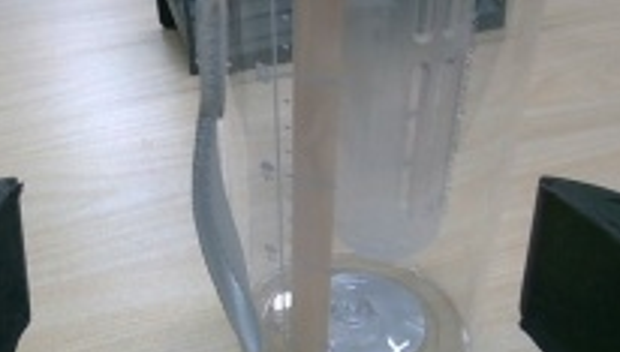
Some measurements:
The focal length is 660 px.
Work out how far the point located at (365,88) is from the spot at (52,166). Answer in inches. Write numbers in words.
Eight inches
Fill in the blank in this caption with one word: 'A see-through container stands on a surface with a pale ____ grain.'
wood
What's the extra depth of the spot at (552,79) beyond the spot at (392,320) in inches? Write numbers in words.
Nine inches
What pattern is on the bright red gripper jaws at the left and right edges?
The gripper jaws at the edges are black, not bright red.
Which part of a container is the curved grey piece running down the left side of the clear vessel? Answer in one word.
Handle
